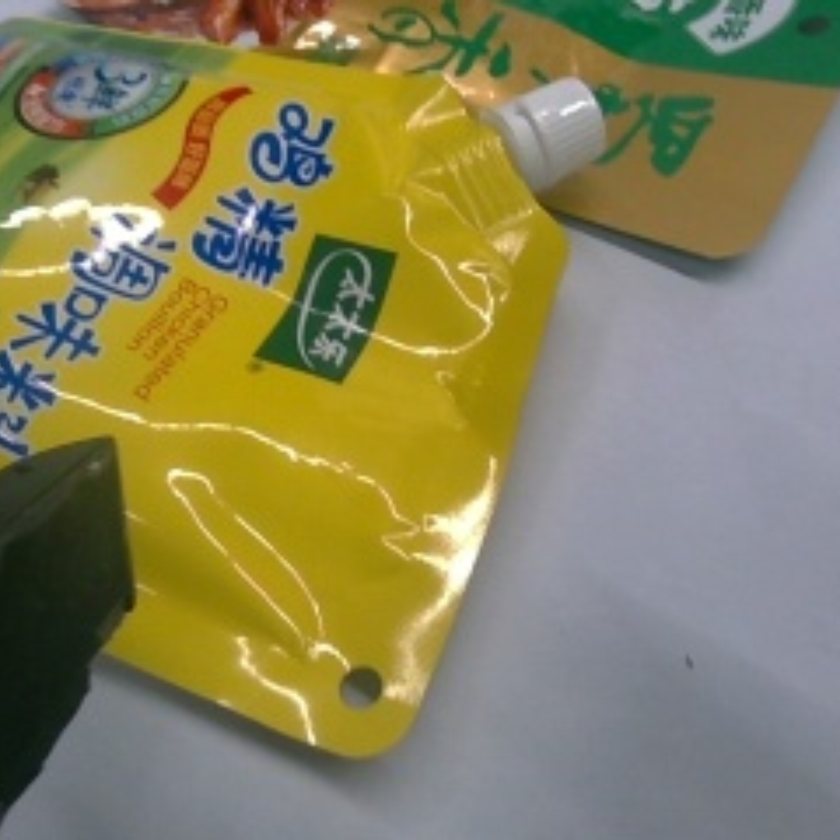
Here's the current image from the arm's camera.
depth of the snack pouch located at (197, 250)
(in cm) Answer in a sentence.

The distance between the lens and the snack pouch located at (197, 250) is 15.9 cm.

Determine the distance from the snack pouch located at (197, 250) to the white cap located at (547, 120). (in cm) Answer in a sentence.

From the snack pouch located at (197, 250) to the white cap located at (547, 120) it is 8.1 cm.

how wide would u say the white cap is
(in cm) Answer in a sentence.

From the image, the width of the white cap is estimated at 2.2 cm.

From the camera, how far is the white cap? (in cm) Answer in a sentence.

The white cap appears at a camera distance of 16.7 cm.

